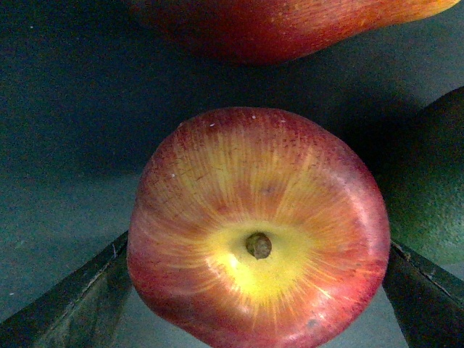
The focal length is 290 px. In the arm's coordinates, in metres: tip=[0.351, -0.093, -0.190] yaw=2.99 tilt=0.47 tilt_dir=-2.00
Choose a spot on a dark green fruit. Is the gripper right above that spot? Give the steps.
Dark green fruit: at (436, 188)
Going straight down, the gripper lands at: (254, 242)
Offset right in the image ~ 0.046 m
Offset up in the image ~ 0.022 m
Image right, in the arm's axes = (cos(yaw), sin(yaw)) = (cos(2.99), sin(2.99)) = (-0.989, 0.151)
Image up, in the arm's axes = (-sin(yaw), cos(yaw)) = (-0.151, -0.989)
Move = offset right * image right + offset up * image up = 0.046 * (-0.989, 0.151) + 0.022 * (-0.151, -0.989) = (-0.049, -0.015) m
Target = tip + move = (0.351, -0.093) + (-0.049, -0.015) = (0.302, -0.108) m
Length of the move = sqrt((-0.049)**2 + (-0.015)**2) = 0.051 m
Lined up (within 0.02 m)? 0.051 >= 0.02, so no
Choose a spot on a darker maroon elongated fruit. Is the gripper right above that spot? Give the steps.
Darker maroon elongated fruit: at (275, 25)
Going straight down, the gripper lands at: (254, 242)
Offset right in the image ~ -0.002 m
Offset up in the image ~ 0.061 m
Image right, in the arm's axes = (cos(yaw), sin(yaw)) = (cos(2.99), sin(2.99)) = (-0.989, 0.151)
Image up, in the arm's axes = (-sin(yaw), cos(yaw)) = (-0.151, -0.989)
Move = offset right * image right + offset up * image up = -0.002 * (-0.989, 0.151) + 0.061 * (-0.151, -0.989) = (-0.007, -0.061) m
Target = tip + move = (0.351, -0.093) + (-0.007, -0.061) = (0.344, -0.154) m
Length of the move = sqrt((-0.007)**2 + (-0.061)**2) = 0.061 m
Lined up (within 0.02 m)? 0.061 >= 0.02, so no
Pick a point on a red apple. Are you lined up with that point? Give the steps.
Red apple: at (257, 231)
Going straight down, the gripper lands at: (254, 242)
Offset right in the image ~ -0.006 m
Offset up in the image ~ 0.012 m
Image right, in the arm's axes = (cos(yaw), sin(yaw)) = (cos(2.99), sin(2.99)) = (-0.989, 0.151)
Image up, in the arm's axes = (-sin(yaw), cos(yaw)) = (-0.151, -0.989)
Move = offset right * image right + offset up * image up = -0.006 * (-0.989, 0.151) + 0.012 * (-0.151, -0.989) = (0.004, -0.013) m
Target = tip + move = (0.351, -0.093) + (0.004, -0.013) = (0.355, -0.106) m
Length of the move = sqrt(0.004**2 + (-0.013)**2) = 0.014 m
Lined up (within 0.02 m)? 0.014 < 0.02, so yes
